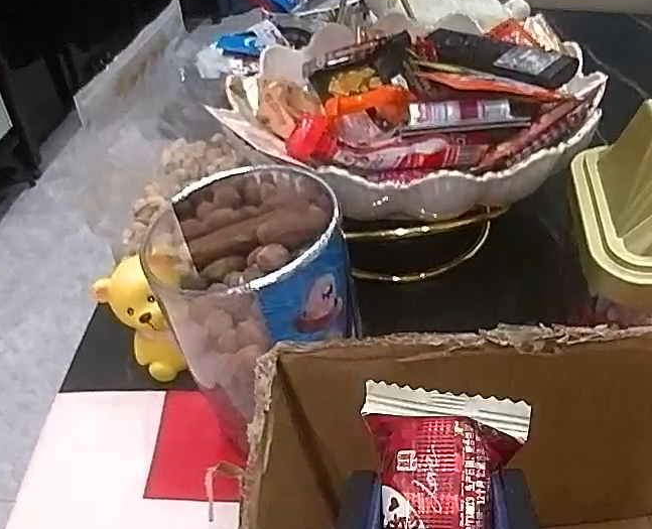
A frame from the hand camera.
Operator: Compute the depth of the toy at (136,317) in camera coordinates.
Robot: 38.1 centimeters
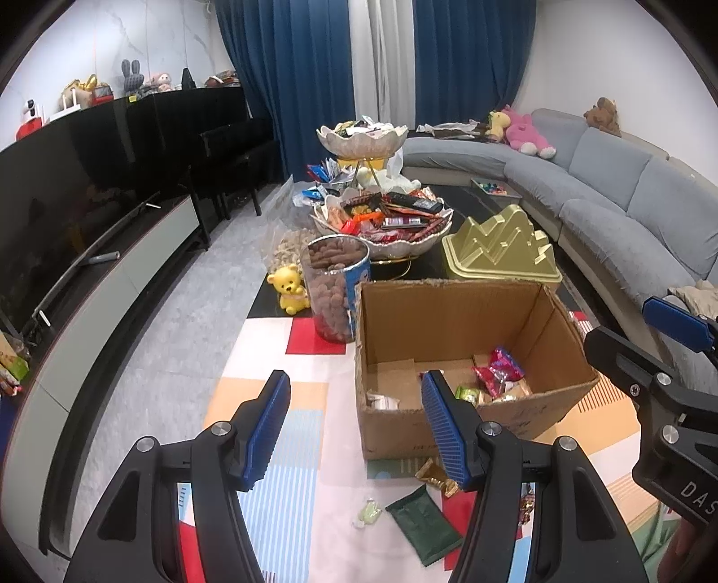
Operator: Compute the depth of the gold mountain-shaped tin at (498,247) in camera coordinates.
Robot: 37.4 centimeters
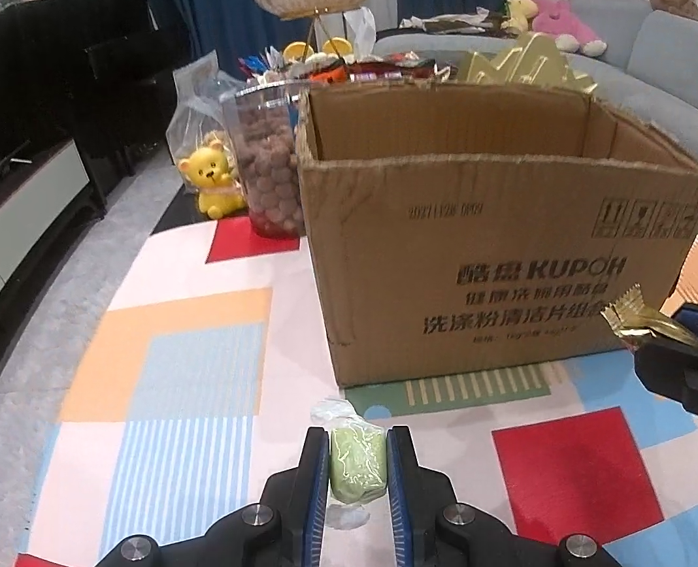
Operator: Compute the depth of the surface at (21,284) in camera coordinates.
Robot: 99.3 centimeters
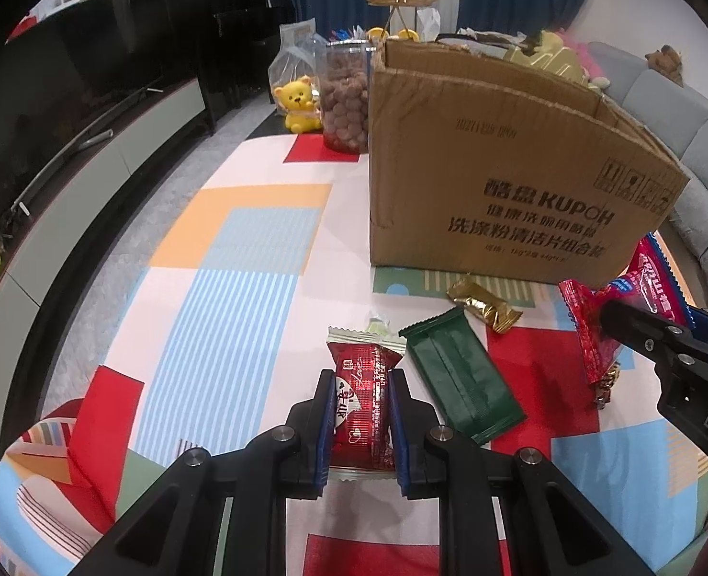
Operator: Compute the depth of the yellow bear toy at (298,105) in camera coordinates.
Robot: 36.3 centimeters
